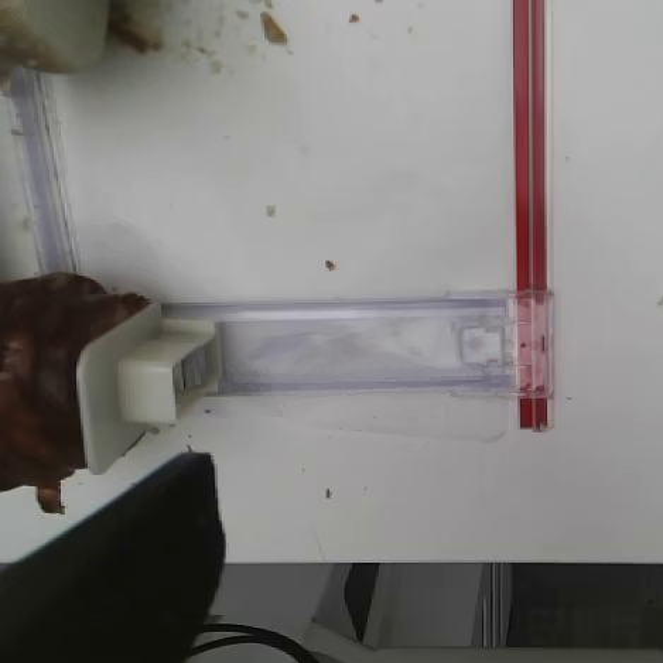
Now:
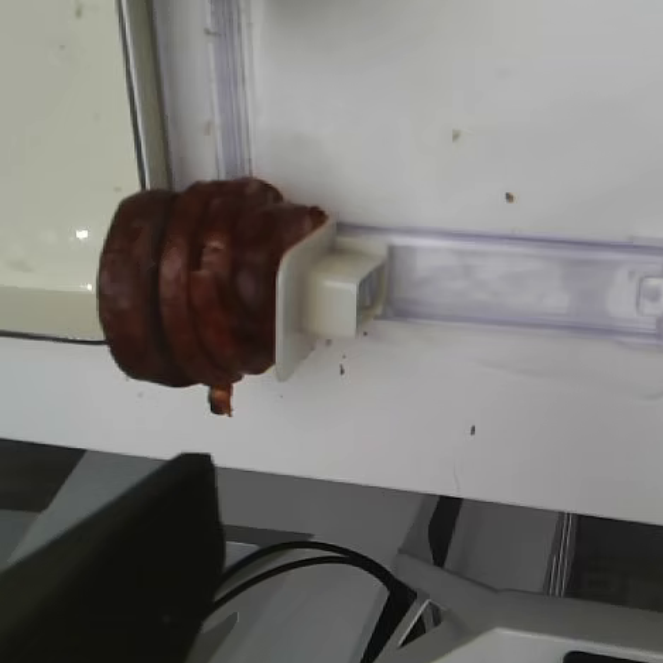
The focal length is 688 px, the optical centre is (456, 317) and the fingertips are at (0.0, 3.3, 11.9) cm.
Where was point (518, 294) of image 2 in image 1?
[350, 356]
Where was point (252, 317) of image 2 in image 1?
[59, 413]
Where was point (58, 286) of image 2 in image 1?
out of view
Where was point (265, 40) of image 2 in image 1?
[72, 135]
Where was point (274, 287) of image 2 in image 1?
[75, 381]
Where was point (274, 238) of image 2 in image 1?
[76, 331]
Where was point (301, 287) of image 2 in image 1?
[114, 377]
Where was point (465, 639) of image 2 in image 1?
out of view
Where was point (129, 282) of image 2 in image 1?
out of view
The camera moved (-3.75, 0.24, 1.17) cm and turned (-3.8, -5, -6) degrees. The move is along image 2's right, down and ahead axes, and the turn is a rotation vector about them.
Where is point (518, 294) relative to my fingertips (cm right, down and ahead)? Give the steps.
Same point in image 1: (350, 356)
Lens distortion: small
Corrected for the turn = (350, 356) rotated by (3.8, 5, 6) degrees = (410, 302)
Shift in x = 410 - 518 = -108 px
Pixels from centre = 410 - 456 = -46 px
Depth = (focal length * move right - pixels from centre * move ahead) / shift = (688 * (-3.75) - (-46) * 1.17) / (-108) = (-2580 - (-53.82)) / (-108) = -2526.18 / (-108) = 23.4 cm
Right of the camera = (x - centre x) * depth / focal length = (518 - 456) * 23.4 / 688 = 2.1 cm
Down from the camera = (y - centre y) * depth / focal length = (294 - 317) * 23.4 / 688 = -0.8 cm
Offset = (right, down, depth) - fingertips = (2.1, -0.8, 23.4) - (0.0, 3.3, 11.9) = (2.1, -4.1, 11.5) cm
Between the fingers? no
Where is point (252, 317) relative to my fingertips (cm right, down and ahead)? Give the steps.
Same point in image 1: (59, 413)
Lens distortion: small
Corrected for the turn = (59, 413) rotated by (3.8, 5, 6) degrees = (132, 327)
Shift in x = 132 - 252 = -120 px
Pixels from centre = 132 - 456 = -324 px
Depth = (focal length * move right - pixels from centre * move ahead) / shift = (688 * (-3.75) - (-324) * 1.17) / (-120) = (-2580 - (-379.08)) / (-120) = -2200.92 / (-120) = 18.3 cm
Right of the camera = (x - centre x) * depth / focal length = (252 - 456) * 18.3 / 688 = -5.4 cm
Down from the camera = (y - centre y) * depth / focal length = (317 - 317) * 18.3 / 688 = 0.0 cm
Offset = (right, down, depth) - fingertips = (-5.4, 0.0, 18.3) - (0.0, 3.3, 11.9) = (-5.4, -3.3, 6.4) cm
Between the fingers? no
